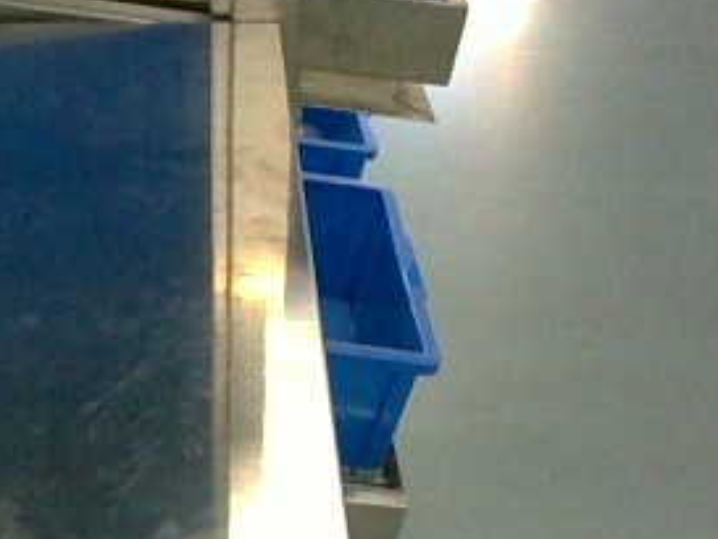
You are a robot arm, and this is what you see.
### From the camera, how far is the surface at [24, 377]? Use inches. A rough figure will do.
Roughly 16 in.

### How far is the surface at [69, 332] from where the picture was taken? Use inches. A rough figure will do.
17 in, roughly.

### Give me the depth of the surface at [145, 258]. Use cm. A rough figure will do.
Around 49 cm.

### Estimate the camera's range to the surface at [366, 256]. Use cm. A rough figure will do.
Estimated at 134 cm.

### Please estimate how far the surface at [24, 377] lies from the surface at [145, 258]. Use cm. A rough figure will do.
About 10 cm apart.

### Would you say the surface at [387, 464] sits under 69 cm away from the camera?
no

